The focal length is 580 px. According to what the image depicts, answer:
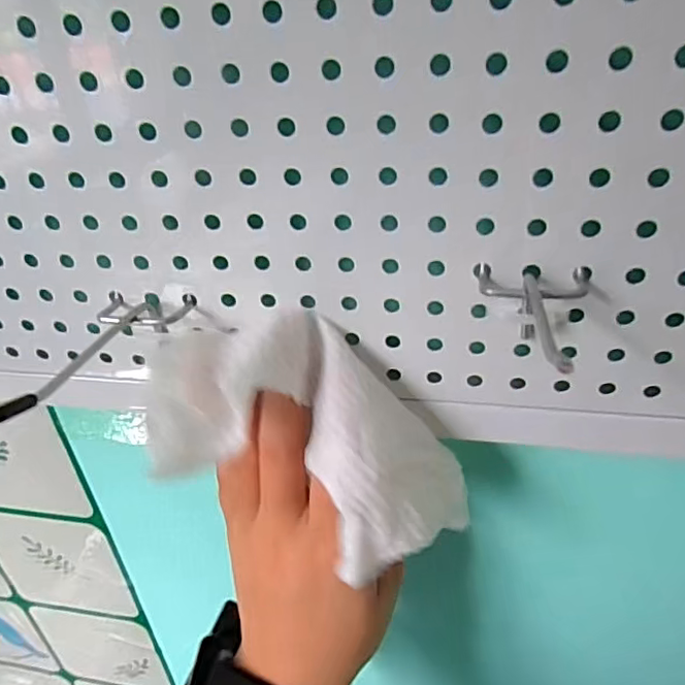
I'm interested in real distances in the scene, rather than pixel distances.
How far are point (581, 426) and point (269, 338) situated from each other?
0.127 meters

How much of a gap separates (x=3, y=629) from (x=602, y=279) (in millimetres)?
544

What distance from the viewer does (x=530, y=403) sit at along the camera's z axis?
0.225m

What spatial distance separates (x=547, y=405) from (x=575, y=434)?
0.76 inches

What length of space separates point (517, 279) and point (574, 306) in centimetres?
2.2

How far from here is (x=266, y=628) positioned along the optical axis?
0.816 ft

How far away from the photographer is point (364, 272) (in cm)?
20.9

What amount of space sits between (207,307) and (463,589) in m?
0.230

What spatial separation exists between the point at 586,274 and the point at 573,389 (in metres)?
0.049

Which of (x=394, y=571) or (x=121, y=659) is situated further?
(x=121, y=659)

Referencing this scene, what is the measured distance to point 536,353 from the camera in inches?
8.28

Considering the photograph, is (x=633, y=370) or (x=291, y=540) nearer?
(x=633, y=370)

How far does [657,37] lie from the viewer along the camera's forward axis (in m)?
0.149

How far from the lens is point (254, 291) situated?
0.725ft

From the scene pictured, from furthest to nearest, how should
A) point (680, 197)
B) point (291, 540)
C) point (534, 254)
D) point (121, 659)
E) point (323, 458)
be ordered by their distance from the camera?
1. point (121, 659)
2. point (291, 540)
3. point (323, 458)
4. point (534, 254)
5. point (680, 197)

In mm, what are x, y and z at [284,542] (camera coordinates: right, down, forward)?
(-24, 81, 236)

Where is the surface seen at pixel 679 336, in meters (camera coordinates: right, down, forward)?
(0.114, -0.002, 0.196)

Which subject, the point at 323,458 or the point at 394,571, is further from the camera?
the point at 394,571

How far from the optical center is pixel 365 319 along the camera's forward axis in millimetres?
219

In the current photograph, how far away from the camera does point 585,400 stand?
21.9 centimetres

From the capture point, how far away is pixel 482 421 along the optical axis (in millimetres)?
237

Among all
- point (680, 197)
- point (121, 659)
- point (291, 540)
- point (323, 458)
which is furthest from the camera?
point (121, 659)

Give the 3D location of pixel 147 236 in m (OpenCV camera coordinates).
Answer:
(-0.073, -0.039, 0.215)
